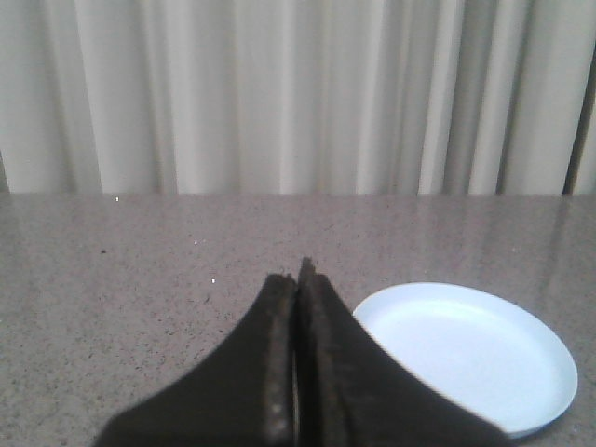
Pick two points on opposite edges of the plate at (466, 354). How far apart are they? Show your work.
True span ≈ 18.6 cm
Opposite edges: (384, 289), (569, 406)
Apparent span = √((569 − 384)² + (406 − 289)²) = 219 px
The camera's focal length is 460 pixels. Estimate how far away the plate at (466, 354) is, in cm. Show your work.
Distance = focal length × true span / apparent span = 460 × 18.6 / 219 = 39.1 cm
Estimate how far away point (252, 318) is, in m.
0.094
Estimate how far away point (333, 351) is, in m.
0.081
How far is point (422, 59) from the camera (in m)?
0.712
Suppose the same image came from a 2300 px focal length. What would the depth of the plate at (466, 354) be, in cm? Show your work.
Distance = focal length × true span / apparent span = 2300 × 18.6 / 219 = 195.3 cm
